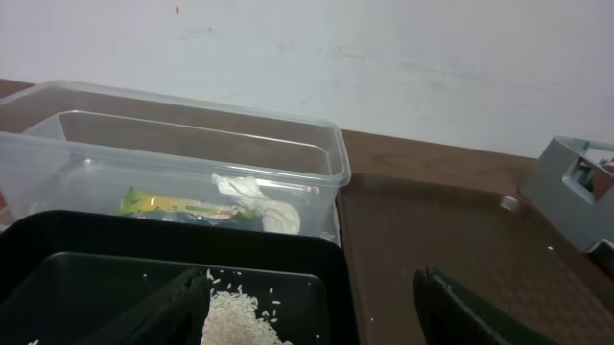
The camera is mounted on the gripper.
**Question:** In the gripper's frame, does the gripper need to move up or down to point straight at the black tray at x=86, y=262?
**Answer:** Down

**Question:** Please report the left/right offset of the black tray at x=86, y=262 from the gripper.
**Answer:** Left by 19.3 centimeters

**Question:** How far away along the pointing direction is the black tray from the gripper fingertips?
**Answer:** Approximately 13.5 centimeters

